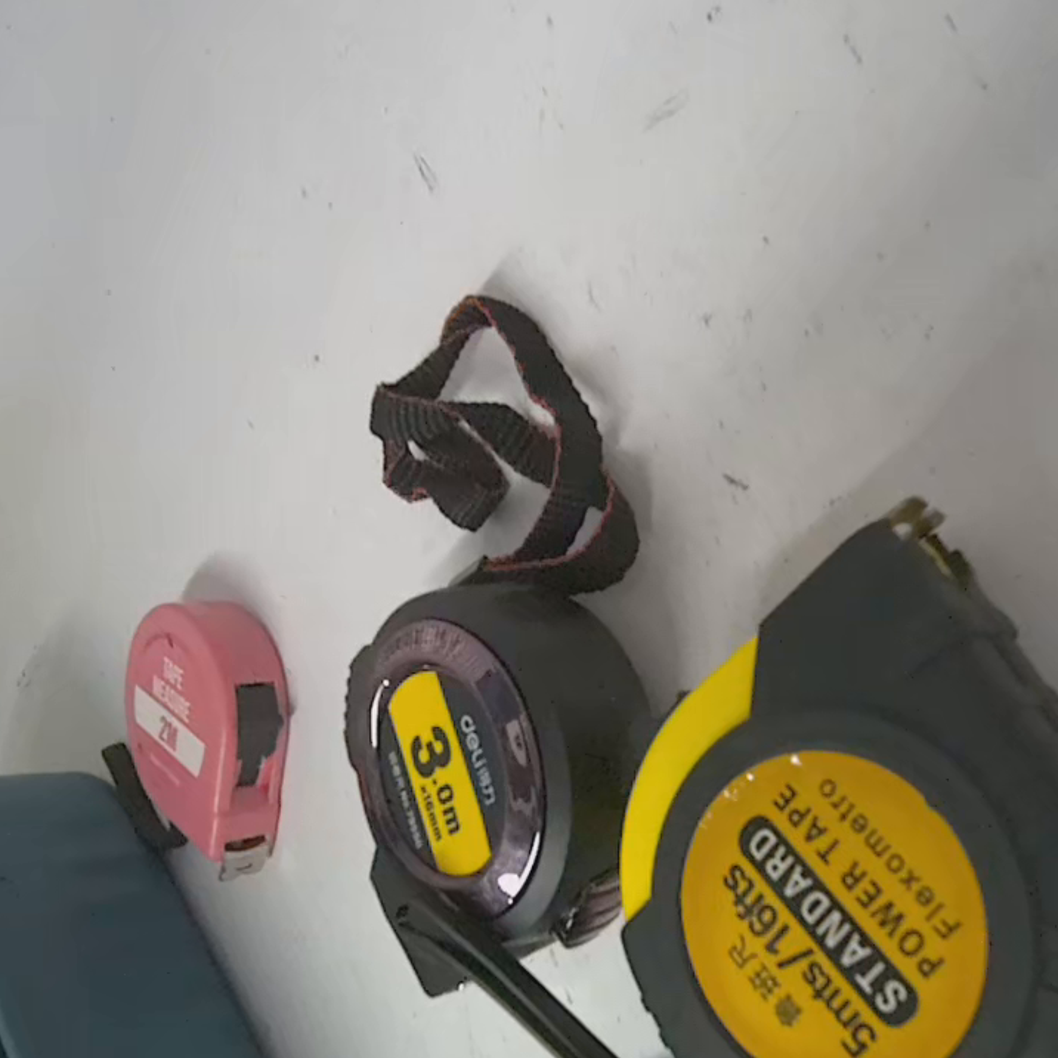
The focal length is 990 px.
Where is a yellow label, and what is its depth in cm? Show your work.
Location: (838, 931)
Opposite edges: (689, 955), (980, 896)
Size in pixels = sqrt((980 - 689)**2 + (955 - 896)**2) = 297 px
Physical size ~ 3.7 cm
Depth = focal length * physical size / size in pixels = 990 * 3.7 / 297 = 12.3 cm
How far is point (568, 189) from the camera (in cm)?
18.4
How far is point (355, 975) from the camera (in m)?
0.248
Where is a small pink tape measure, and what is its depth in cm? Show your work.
Location: (207, 690)
Opposite edges: (183, 844), (214, 601)
Size in pixels = sqrt((214 - 183)**2 + (844 - 601)**2) = 245 px
Physical size ~ 6.1 cm
Depth = focal length * physical size / size in pixels = 990 * 6.1 / 245 = 24.6 cm
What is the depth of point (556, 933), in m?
0.162
